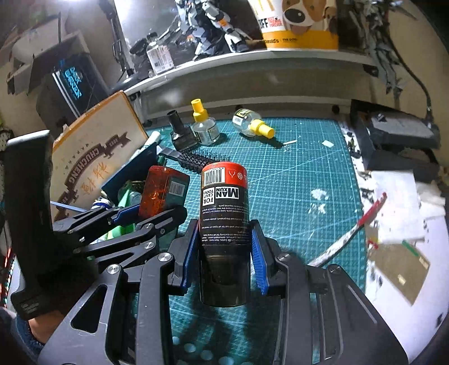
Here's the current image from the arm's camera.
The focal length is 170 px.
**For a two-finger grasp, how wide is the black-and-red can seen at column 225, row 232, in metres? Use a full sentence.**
The estimated width of the black-and-red can seen at column 225, row 232 is 0.031 m.

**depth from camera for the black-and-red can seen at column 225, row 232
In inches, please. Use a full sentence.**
From where the picture was taken, the black-and-red can seen at column 225, row 232 is about 3.8 in away.

